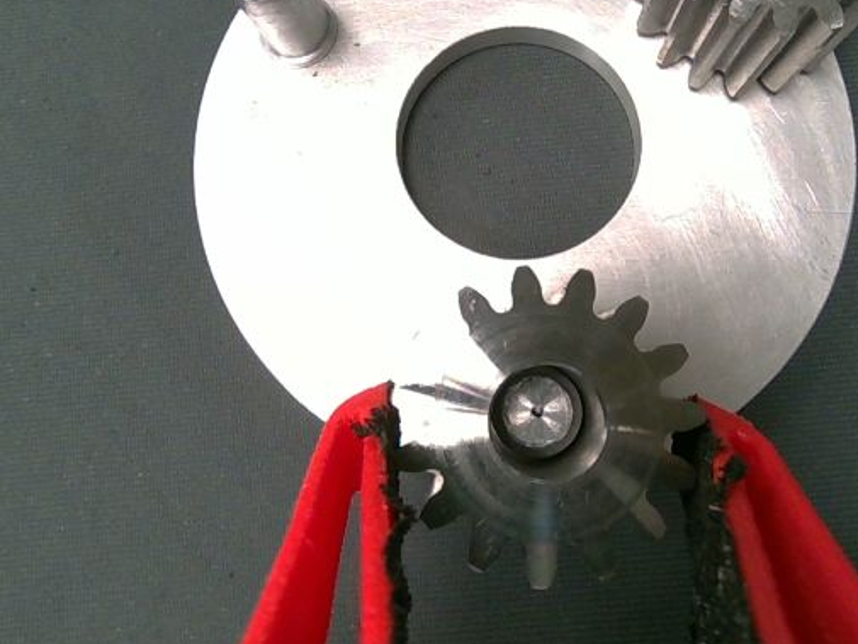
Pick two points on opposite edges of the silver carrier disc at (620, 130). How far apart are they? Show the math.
True span: about 13.3 cm
Opposite edges: (198, 141), (850, 125)
Apparent span = sqrt((850 - 198)^2 + (141 - 125)^2) = 652 px
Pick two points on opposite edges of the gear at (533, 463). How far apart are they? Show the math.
True span: about 3.9 cm
Opposite edges: (475, 568), (624, 303)
Apparent span = sqrt((624 - 475)^2 + (568 - 303)^2) = 304 px
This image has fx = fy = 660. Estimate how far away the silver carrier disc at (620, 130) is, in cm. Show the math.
Distance from the camera = focal length * true span / apparent span = 660 * 13.3 / 652 = 13.5 cm
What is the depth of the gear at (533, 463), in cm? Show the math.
Distance from the camera = focal length * true span / apparent span = 660 * 3.9 / 304 = 8.5 cm
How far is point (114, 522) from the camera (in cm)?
13.3
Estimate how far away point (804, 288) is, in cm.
12.9
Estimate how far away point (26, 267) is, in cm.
14.2
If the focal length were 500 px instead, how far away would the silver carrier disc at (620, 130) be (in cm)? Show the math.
Distance from the camera = focal length * true span / apparent span = 500 * 13.3 / 652 = 10.2 cm
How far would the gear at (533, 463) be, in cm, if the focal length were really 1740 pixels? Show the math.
Distance from the camera = focal length * true span / apparent span = 1740 * 3.9 / 304 = 22.3 cm
